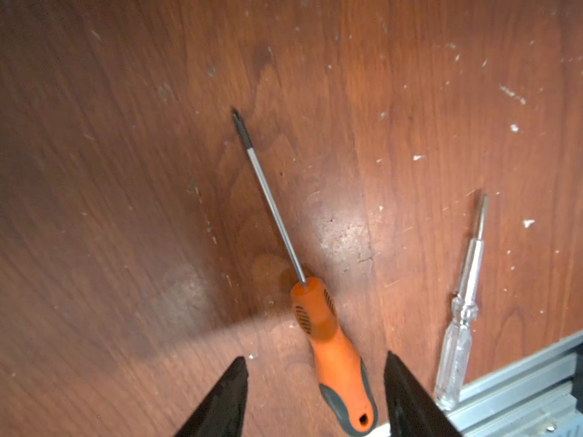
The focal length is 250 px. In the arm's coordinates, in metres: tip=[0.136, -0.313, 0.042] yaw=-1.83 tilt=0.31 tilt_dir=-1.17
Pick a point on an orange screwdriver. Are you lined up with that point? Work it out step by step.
Orange screwdriver: at (316, 314)
Spot straight below the gripper: (304, 328)
Offset right in the picture ≈ 0.005 m
Offset up in the picture ≈ 0.007 m
Picture right, in the arm's axes = (cos(yaw), sin(yaw)) = (cos(-1.83), sin(-1.83)) = (-0.256, -0.967)
Picture up, in the arm's axes = (-sin(yaw), cos(yaw)) = (0.967, -0.256)
Move = offset right × picture right + offset up × picture up = 0.005 × (-0.256, -0.967) + 0.007 × (0.967, -0.256) = (0.005, -0.007) m
Goal = tip + move = (0.136, -0.313) + (0.005, -0.007) = (0.141, -0.320) m
Distance to move = √(0.005² + (-0.007)²) = 0.009 m
Lined up (within 0.02 m)? 0.009 < 0.02, so yes
